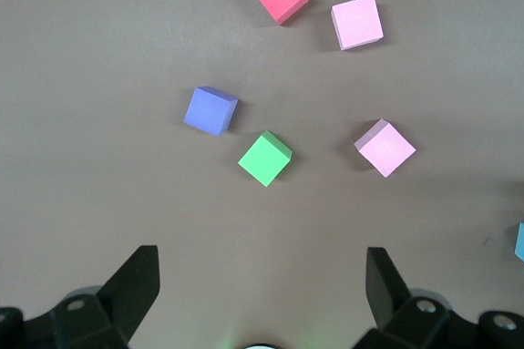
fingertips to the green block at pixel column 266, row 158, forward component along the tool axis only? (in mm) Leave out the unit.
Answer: 392
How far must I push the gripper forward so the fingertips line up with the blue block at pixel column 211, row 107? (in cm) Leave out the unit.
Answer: 39
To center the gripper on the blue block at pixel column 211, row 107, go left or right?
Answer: left
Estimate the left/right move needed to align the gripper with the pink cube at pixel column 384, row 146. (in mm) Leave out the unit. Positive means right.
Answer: +161
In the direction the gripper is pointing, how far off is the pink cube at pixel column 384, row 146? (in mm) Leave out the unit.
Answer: 377
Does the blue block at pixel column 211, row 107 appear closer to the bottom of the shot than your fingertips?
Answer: No.
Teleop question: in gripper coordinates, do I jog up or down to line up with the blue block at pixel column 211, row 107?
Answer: up
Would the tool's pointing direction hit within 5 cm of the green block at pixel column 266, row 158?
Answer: Yes.
